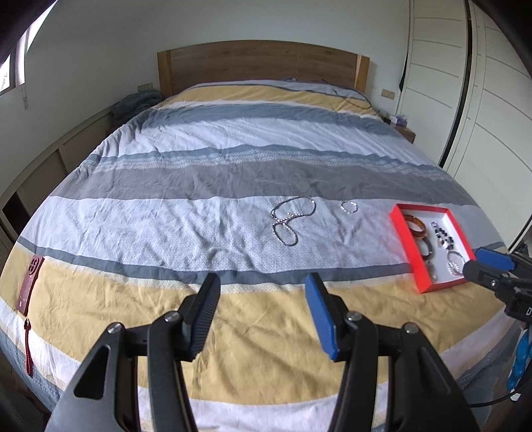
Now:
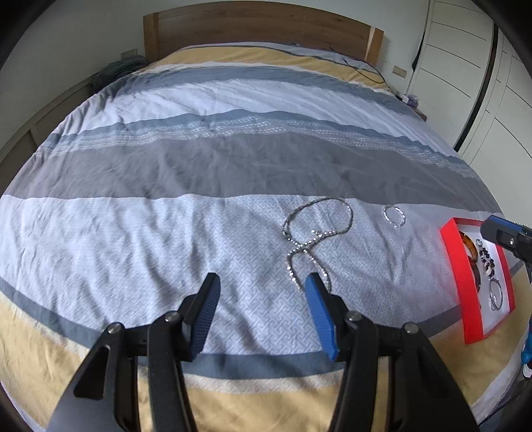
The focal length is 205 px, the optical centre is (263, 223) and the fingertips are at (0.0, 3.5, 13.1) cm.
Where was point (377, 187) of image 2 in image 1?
[337, 190]
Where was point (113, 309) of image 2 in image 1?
[170, 254]
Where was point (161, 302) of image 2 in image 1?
[201, 247]
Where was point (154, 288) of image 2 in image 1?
[197, 241]
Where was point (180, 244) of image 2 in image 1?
[213, 220]
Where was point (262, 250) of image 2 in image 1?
[258, 222]
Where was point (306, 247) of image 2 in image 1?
[284, 221]
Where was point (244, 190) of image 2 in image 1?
[249, 194]
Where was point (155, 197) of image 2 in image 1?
[194, 199]
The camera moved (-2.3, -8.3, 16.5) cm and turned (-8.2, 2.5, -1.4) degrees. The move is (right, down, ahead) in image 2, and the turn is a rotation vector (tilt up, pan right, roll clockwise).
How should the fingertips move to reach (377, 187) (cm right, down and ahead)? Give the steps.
Same point in image 1: (337, 190)
Lens distortion: too large to triangulate
Depth: about 28.8 cm
Right of the camera: about 18.4 cm
Down from the camera: about -5.9 cm
Offset = (right, down, depth) - fingertips = (18.4, -5.9, 28.8) - (0.0, 3.5, 13.1) = (18.4, -9.4, 15.7) cm
If I closed now, would that point be between the fingertips? no
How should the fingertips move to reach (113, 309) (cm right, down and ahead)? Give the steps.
Same point in image 1: (170, 254)
Lens distortion: too large to triangulate
Depth: about 15.1 cm
Right of the camera: about -15.0 cm
Down from the camera: about 8.6 cm
Offset = (right, down, depth) - fingertips = (-15.0, 8.6, 15.1) - (0.0, 3.5, 13.1) = (-15.0, 5.1, 2.0) cm
If I closed now, would that point be between the fingertips? no
